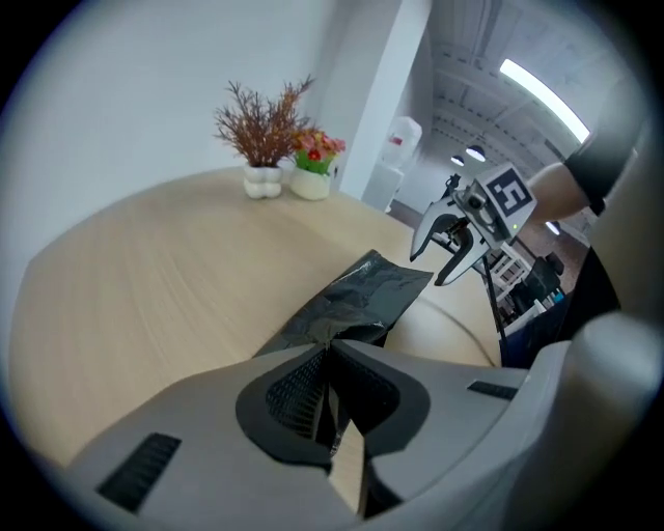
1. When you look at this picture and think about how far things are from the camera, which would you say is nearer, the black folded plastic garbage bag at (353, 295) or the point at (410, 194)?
The black folded plastic garbage bag at (353, 295).
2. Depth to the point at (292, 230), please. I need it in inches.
12 inches.
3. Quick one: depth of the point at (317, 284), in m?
0.24 metres.
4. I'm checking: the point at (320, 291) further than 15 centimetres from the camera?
Yep.
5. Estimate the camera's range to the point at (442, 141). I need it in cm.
266 centimetres.
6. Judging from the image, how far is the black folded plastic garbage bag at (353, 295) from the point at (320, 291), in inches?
2 inches.
